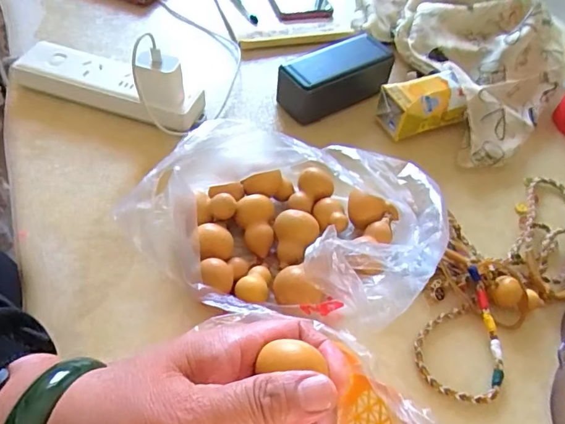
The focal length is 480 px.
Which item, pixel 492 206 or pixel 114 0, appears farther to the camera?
pixel 114 0

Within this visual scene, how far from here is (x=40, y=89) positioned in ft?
1.687

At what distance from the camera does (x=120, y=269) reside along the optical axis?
0.397 meters

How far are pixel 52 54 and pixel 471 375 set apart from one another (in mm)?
516

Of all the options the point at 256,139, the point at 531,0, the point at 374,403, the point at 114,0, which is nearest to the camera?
the point at 374,403

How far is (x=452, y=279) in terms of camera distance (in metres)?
0.409

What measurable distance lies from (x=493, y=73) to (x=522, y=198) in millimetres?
174

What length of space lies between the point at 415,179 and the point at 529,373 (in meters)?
0.172

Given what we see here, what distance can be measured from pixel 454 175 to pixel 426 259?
8.42 inches

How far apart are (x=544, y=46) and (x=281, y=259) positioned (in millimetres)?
440

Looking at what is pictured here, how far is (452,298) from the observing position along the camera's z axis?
40.4 centimetres

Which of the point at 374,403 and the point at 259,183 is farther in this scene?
the point at 259,183

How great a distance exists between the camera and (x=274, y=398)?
0.190 meters

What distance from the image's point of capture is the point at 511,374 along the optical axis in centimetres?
36.7

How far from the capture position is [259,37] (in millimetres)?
606

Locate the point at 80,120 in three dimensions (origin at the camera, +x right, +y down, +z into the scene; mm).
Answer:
(-212, -96, 507)

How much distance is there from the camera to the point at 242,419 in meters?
0.185

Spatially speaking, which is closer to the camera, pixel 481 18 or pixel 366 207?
pixel 366 207

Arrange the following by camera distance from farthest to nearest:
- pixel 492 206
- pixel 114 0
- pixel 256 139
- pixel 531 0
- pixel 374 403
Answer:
pixel 114 0
pixel 531 0
pixel 492 206
pixel 256 139
pixel 374 403

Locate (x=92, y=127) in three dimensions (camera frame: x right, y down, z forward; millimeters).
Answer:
(-198, -88, 503)

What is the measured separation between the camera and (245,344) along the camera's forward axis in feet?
0.710

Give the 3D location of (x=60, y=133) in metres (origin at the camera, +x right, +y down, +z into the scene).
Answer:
(-0.228, -0.081, 0.496)
